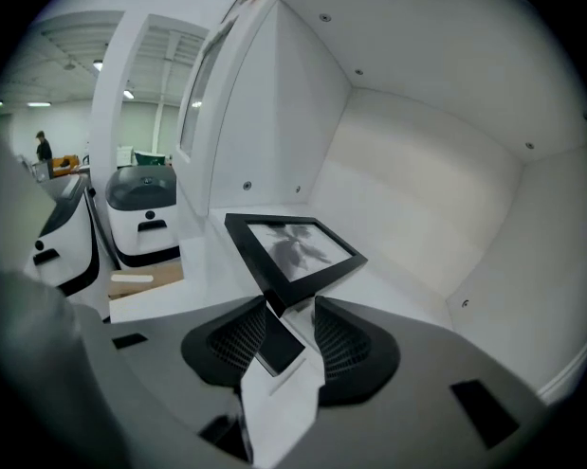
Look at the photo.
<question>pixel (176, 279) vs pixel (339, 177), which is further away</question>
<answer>pixel (176, 279)</answer>
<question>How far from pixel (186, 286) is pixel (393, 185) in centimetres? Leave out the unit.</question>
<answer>77.3</answer>
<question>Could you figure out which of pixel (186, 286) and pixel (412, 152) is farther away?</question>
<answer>pixel (186, 286)</answer>
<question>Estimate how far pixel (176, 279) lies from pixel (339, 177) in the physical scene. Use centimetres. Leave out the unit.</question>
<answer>85.7</answer>
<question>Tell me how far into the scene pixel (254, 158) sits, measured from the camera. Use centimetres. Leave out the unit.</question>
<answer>17.2</answer>
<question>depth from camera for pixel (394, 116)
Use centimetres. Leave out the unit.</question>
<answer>17.6</answer>
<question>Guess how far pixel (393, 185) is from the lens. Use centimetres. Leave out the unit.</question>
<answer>21.5</answer>
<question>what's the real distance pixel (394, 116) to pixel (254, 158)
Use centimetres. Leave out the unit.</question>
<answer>25.6</answer>
